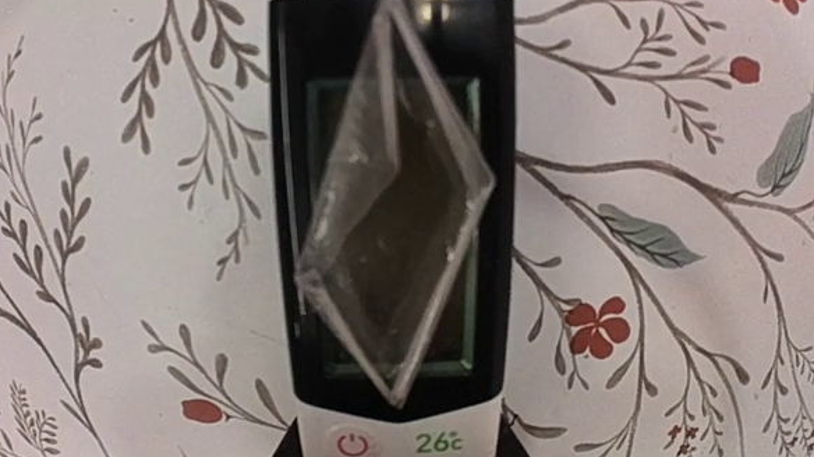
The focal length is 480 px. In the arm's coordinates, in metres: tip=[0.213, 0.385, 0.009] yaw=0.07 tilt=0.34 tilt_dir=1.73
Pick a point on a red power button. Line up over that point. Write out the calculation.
Red power button: pixel (351, 447)
Where the gripper would land: (400, 417)
Error right in the picture ≈ -0.006 m
Error up in the picture ≈ 0.018 m, after correcting for the viewing angle (in raw pixels, the point is below the landing spot)
Picture right, in the arm's axes = (cos(yaw), sin(yaw)) = (cos(0.07), sin(0.07)) = (0.998, 0.070)
Picture up, in the arm's axes = (-sin(yaw), cos(yaw)) = (-0.070, 0.998)
Move = error right * picture right + error up * picture up = -0.006 * (0.998, 0.070) + 0.018 * (-0.070, 0.998) = (-0.007, 0.018) m
Target = tip + move = (0.213, 0.385) + (-0.007, 0.018) = (0.206, 0.403) m
Length of the move = sqrt((-0.007)^2 + 0.018^2) = 0.019 m
Already lined up (within 0.02 m)? 0.019 < 0.02, so yes
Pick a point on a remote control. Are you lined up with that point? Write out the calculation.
Remote control: pixel (469, 308)
Where the gripper would land: (400, 417)
Error right in the picture ≈ 0.009 m
Error up in the picture ≈ 0.039 m
Picture right, in the arm's axes = (cos(yaw), sin(yaw)) = (cos(0.07), sin(0.07)) = (0.998, 0.070)
Picture up, in the arm's axes = (-sin(yaw), cos(yaw)) = (-0.070, 0.998)
Move = error right * picture right + error up * picture up = 0.009 * (0.998, 0.070) + 0.039 * (-0.070, 0.998) = (0.006, 0.040) m
Target = tip + move = (0.213, 0.385) + (0.006, 0.040) = (0.219, 0.425) m
Length of the move = sqrt(0.006^2 + 0.040^2) = 0.040 m
Lined up (within 0.02 m)? 0.040 >= 0.02, so no
